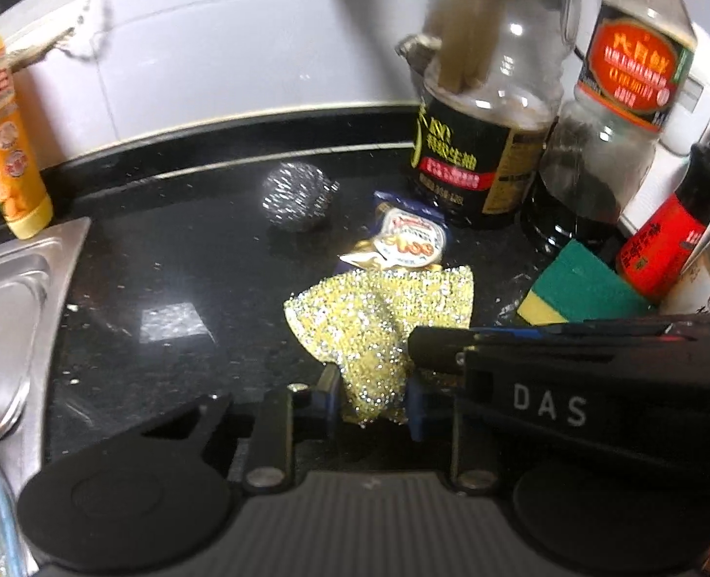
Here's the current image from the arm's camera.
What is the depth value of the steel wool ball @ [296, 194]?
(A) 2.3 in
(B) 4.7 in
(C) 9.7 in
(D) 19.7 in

(C) 9.7 in

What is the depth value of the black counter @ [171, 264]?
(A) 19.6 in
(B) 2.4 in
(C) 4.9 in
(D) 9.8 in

(D) 9.8 in

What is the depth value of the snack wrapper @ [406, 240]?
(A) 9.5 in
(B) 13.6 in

(A) 9.5 in

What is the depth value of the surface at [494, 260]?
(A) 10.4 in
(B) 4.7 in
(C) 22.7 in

(A) 10.4 in

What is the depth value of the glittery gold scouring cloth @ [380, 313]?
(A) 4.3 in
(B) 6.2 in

(B) 6.2 in

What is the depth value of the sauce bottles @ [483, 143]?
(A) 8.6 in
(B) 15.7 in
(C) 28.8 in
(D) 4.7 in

(A) 8.6 in

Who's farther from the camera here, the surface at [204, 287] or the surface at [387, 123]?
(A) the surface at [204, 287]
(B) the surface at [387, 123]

(B) the surface at [387, 123]

